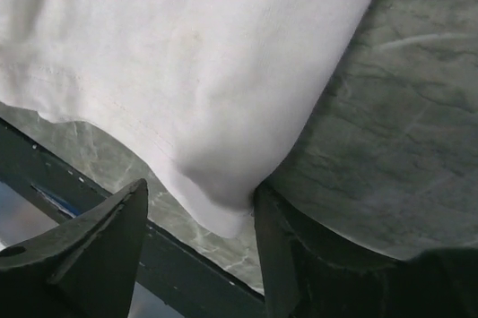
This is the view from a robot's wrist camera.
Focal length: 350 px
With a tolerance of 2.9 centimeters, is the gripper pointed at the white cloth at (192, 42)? Nope
